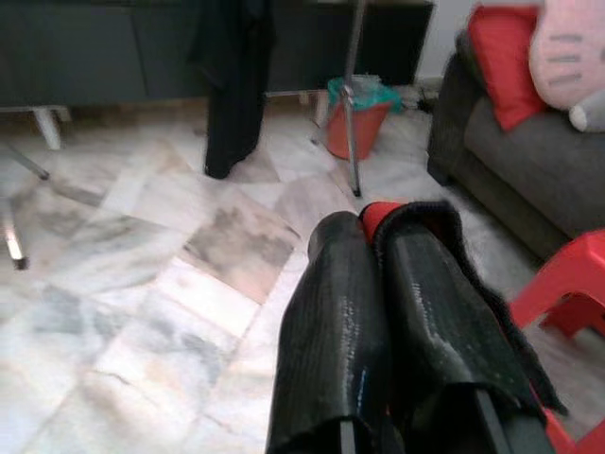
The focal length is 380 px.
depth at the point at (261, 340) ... 917 mm
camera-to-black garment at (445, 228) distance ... 80 mm
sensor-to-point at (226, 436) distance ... 754 mm
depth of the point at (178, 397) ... 801 mm
